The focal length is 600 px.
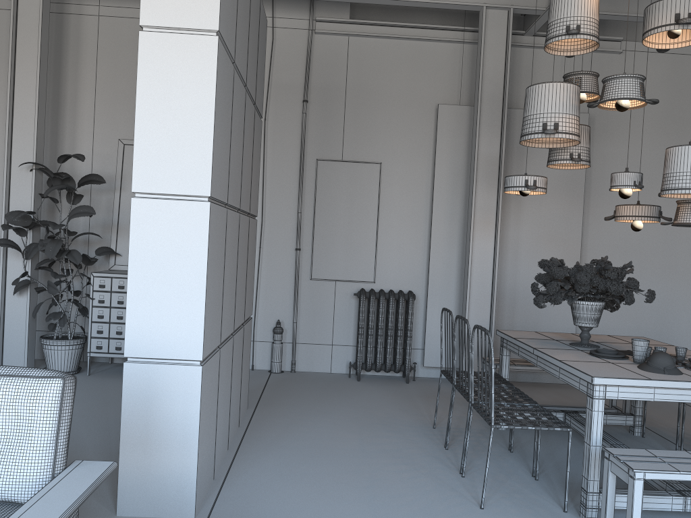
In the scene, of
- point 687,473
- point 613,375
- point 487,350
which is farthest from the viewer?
point 487,350

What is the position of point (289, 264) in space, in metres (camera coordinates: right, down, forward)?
(-0.61, 0.06, 6.60)

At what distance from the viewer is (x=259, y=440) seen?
4.24 m

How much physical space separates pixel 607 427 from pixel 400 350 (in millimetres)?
2115

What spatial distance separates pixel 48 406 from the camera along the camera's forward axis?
79.3 inches

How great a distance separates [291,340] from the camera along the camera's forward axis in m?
6.62

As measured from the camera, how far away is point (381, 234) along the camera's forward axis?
21.8ft

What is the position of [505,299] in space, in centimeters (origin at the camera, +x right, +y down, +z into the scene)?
(175, 44, 652)

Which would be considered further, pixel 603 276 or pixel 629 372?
pixel 603 276

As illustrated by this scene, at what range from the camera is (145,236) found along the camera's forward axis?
9.73 ft

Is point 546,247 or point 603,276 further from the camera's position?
point 546,247

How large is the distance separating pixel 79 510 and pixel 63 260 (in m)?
3.49

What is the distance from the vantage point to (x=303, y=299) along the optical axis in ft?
21.7

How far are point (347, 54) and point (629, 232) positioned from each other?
3724 millimetres

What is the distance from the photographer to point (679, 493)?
10.7 ft

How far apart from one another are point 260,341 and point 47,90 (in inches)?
140

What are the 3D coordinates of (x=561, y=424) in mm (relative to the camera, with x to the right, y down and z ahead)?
(1220, 934, 3376)

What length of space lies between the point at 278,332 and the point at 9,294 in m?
2.69

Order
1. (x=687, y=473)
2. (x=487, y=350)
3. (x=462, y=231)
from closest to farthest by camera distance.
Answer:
(x=687, y=473)
(x=487, y=350)
(x=462, y=231)

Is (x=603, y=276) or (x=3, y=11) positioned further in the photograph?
(x=3, y=11)

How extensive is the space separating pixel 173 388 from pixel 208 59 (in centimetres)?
165

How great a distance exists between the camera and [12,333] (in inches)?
232

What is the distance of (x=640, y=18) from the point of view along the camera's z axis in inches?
237
